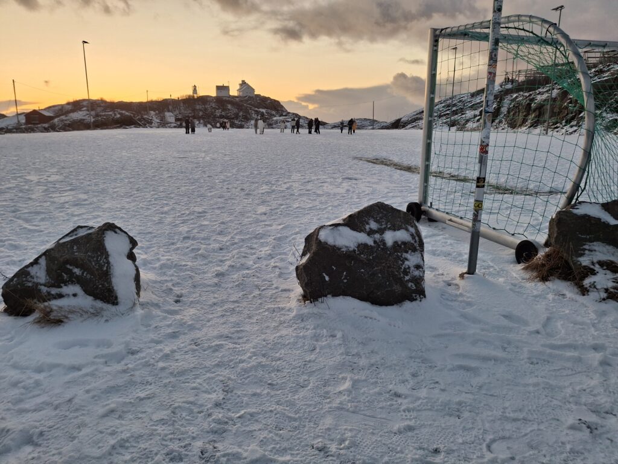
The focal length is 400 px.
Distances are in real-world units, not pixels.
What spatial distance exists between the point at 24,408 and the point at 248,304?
6.30 ft

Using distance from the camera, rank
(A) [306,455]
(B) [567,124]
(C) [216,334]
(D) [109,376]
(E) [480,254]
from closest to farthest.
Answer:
(A) [306,455]
(D) [109,376]
(C) [216,334]
(E) [480,254]
(B) [567,124]

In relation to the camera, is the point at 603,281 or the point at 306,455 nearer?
the point at 306,455

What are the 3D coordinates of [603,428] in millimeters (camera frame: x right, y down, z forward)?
(1757, 1171, 2365)

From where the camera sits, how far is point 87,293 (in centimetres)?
356

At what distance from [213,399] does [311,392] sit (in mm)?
646

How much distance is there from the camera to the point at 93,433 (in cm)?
229

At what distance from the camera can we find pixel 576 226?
4.18 m

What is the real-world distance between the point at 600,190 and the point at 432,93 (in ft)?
14.8

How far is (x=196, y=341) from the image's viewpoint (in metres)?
3.25

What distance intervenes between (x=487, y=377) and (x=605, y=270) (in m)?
2.12

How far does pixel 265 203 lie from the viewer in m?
8.16

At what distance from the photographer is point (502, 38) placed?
5.38 meters

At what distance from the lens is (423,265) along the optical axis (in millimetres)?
3832

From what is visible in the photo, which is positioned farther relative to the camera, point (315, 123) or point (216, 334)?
point (315, 123)

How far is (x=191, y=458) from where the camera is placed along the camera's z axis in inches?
84.7

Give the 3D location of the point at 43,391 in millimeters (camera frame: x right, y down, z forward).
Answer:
(-1758, 1056, 2625)

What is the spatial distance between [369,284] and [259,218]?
147 inches

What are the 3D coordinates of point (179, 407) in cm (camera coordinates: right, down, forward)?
(-82, 111, 251)

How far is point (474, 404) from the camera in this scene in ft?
8.41

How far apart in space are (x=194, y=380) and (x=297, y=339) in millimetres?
902

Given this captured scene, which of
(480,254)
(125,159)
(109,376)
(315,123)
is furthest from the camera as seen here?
(315,123)

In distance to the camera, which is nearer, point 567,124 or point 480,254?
point 480,254
